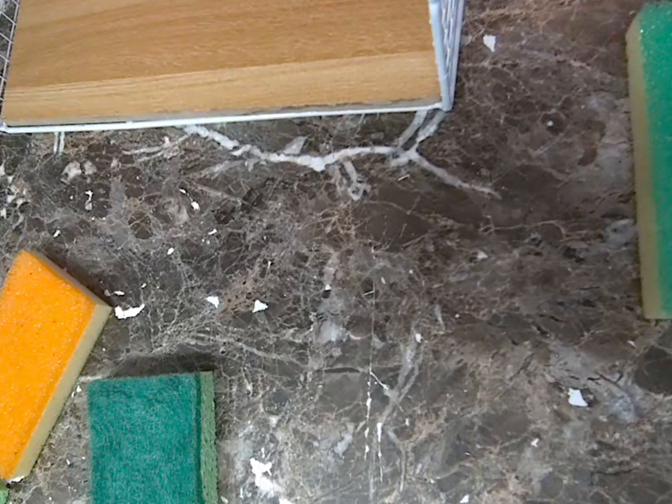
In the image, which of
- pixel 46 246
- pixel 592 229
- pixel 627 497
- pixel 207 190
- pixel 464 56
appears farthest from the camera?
pixel 46 246

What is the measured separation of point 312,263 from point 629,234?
0.456 ft

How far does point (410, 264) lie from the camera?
0.257 m

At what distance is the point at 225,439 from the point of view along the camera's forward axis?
260mm

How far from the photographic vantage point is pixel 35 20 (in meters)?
0.334

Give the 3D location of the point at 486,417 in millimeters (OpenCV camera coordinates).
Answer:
(65, 70, 236)

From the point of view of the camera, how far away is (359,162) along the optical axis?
0.274 meters

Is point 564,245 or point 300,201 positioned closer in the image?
point 564,245

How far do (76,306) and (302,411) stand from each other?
14.5cm

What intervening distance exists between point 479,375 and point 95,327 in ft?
0.701

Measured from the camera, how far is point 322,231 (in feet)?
0.889

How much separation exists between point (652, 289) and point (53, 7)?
37.6cm

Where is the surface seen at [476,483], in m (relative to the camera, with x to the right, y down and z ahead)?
(0.060, 0.097, 0.232)

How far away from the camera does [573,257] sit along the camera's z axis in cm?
24.2

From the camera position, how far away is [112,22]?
12.45 inches

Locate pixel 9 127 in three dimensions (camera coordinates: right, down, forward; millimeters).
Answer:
(-233, -83, 331)

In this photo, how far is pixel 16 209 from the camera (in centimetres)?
32.5

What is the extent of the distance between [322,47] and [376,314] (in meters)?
0.133

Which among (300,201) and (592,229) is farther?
(300,201)

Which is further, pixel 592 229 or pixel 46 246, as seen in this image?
pixel 46 246

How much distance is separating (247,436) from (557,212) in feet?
0.587

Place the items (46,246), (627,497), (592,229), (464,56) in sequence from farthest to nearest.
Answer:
(46,246), (464,56), (592,229), (627,497)

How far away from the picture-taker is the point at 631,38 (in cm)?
24.5
